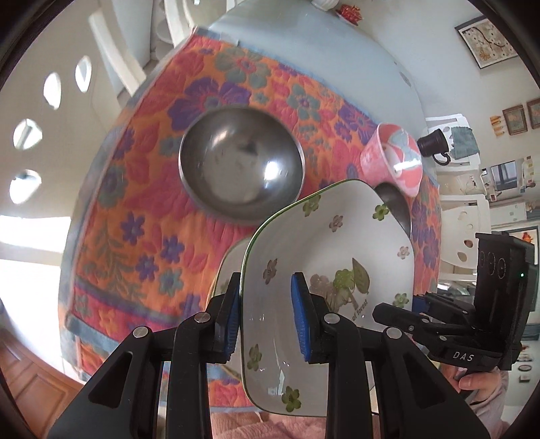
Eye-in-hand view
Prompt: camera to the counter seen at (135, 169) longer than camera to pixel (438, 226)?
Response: No.

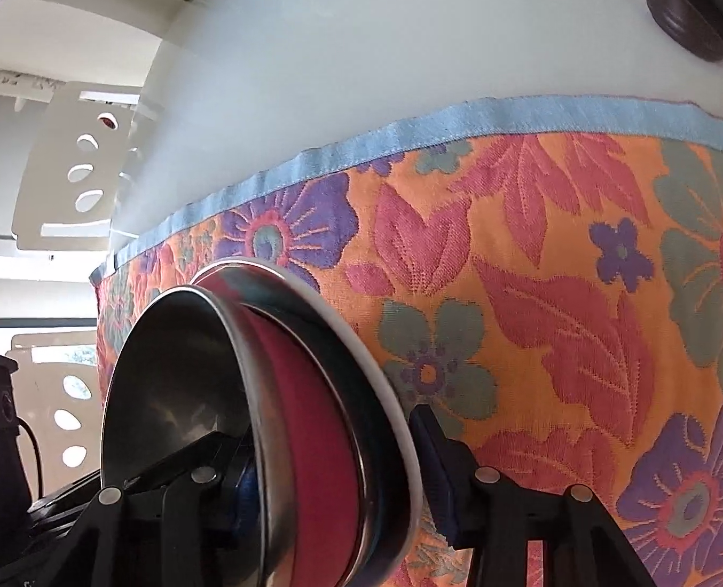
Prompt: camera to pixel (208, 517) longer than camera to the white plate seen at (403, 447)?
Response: No.

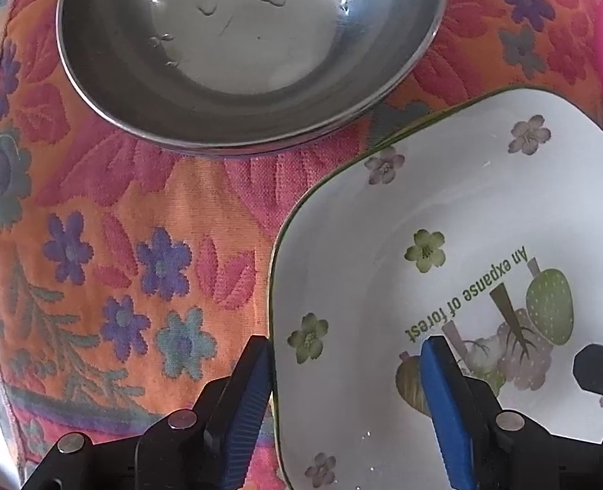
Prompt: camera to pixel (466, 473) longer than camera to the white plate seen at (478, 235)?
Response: No.

